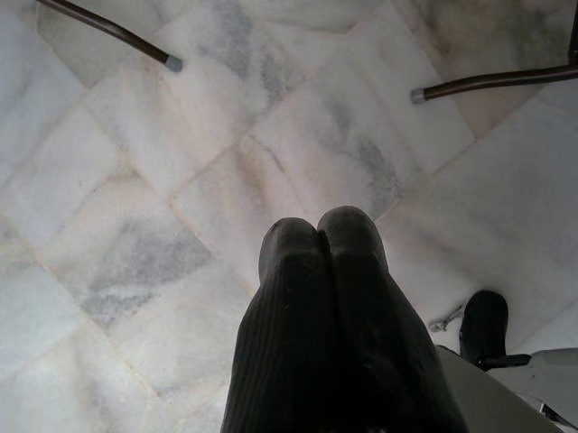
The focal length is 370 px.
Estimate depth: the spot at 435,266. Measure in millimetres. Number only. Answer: 649
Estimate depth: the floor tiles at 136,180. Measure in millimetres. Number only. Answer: 697
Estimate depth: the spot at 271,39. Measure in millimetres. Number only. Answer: 703
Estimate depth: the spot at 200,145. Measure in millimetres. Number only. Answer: 694
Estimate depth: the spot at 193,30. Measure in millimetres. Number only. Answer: 714
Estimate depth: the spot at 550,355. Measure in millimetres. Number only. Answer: 426
